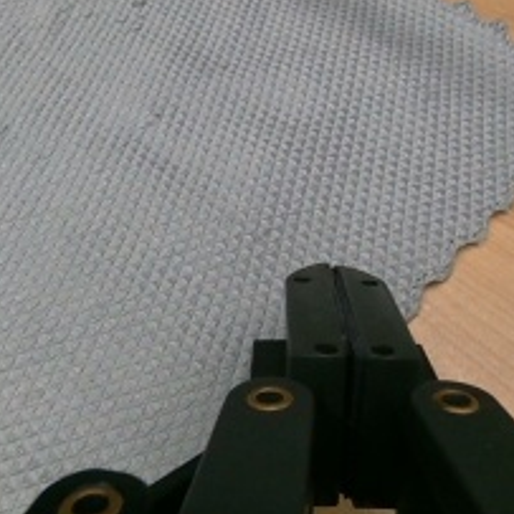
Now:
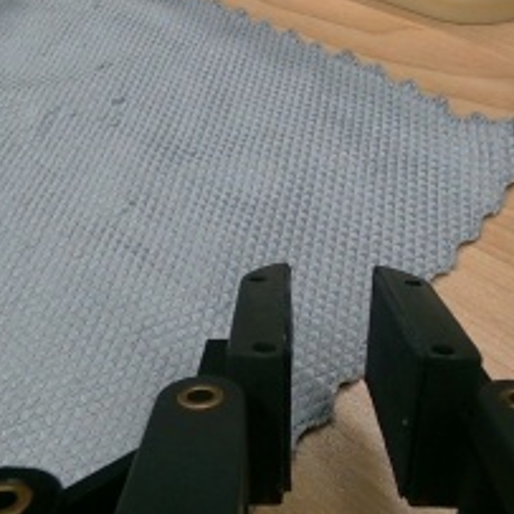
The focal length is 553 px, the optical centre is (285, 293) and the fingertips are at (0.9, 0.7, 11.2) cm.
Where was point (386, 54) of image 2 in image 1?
out of view
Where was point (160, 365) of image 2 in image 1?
[193, 294]
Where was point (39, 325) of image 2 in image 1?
[56, 243]
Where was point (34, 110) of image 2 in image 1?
[44, 6]
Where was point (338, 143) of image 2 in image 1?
[386, 64]
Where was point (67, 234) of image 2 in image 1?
[84, 145]
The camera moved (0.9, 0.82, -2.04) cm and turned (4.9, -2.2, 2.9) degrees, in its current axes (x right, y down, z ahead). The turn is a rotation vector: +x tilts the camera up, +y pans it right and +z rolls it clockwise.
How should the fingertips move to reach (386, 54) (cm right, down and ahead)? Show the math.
In image 1: out of view, so can't triangulate
Estimated depth ≈ 20.1 cm
Right of the camera = (x − centre x) × depth ÷ focal length = (386 − 285) × 20.1 ÷ 553 = 3.7 cm
Down from the camera = (y − centre y) × depth ÷ focal length = (54 − 293) × 20.1 ÷ 553 = -8.7 cm
From the fingertips = (right, down, depth) − fingertips = (3.7, -8.7, 20.1) − (0.9, 0.7, 11.2) = (2.8, -9.4, 8.9) cm
Would the fingertips close on that exact spot? no
